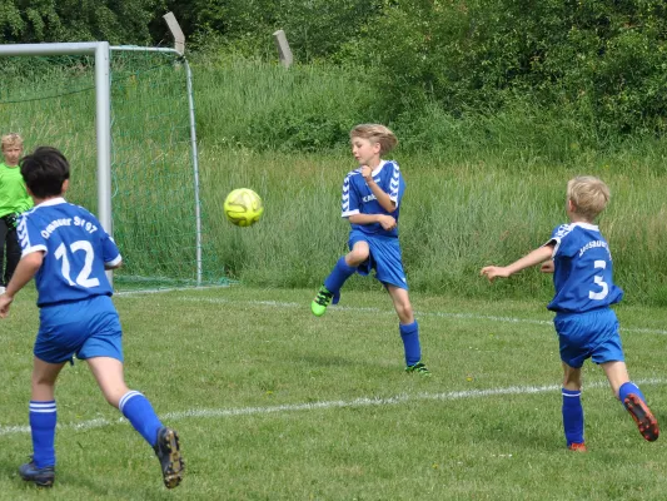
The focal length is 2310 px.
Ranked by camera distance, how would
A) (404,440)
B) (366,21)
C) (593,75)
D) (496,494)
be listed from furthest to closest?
(366,21)
(593,75)
(404,440)
(496,494)

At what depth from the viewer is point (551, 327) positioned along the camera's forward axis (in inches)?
877

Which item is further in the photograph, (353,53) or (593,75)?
(353,53)

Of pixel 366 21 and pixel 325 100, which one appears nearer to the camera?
pixel 325 100

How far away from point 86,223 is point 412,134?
35.4 metres

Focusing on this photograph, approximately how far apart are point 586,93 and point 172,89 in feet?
48.4

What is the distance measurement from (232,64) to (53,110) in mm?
23439

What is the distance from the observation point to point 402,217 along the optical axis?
1193 inches

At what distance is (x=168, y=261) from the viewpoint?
30610mm

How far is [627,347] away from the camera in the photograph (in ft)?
65.8

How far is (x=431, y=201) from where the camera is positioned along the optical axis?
3086 centimetres

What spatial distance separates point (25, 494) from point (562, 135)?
104 ft

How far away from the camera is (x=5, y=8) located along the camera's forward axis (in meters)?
66.1

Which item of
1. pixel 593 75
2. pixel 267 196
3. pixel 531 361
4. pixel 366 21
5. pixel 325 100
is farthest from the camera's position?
pixel 366 21

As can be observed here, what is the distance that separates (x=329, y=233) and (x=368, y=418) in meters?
16.7

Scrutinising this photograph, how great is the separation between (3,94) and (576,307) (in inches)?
913

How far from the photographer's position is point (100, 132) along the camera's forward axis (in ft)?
80.3

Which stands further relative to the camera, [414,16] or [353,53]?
[353,53]

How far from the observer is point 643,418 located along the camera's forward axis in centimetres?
1128

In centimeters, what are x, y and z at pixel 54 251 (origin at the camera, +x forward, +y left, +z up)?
(1053, 127, 0)

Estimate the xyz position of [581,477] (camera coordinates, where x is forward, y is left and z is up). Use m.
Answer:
(11.41, -1.22, -1.12)

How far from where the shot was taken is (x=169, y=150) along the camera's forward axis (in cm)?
3019

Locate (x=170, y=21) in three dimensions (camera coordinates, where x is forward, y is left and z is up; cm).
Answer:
(5425, 381, 535)
